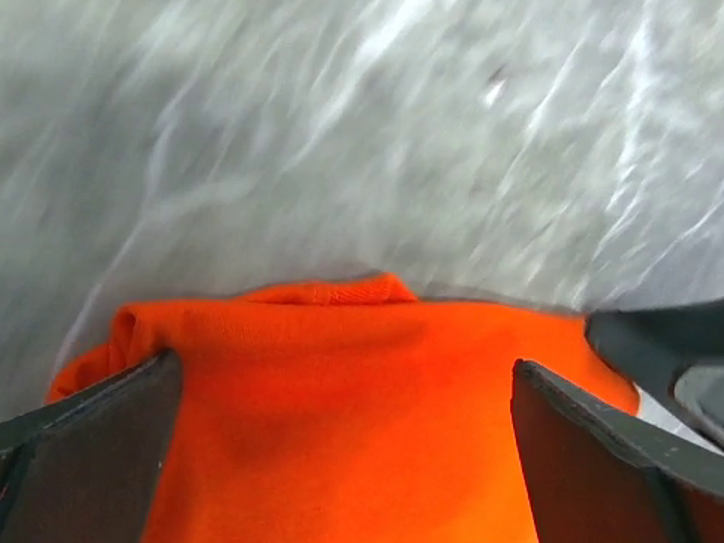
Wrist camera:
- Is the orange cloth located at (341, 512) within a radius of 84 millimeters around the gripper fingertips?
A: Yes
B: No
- A
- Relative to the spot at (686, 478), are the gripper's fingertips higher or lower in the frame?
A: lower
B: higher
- B
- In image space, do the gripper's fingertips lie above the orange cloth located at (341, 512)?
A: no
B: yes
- B
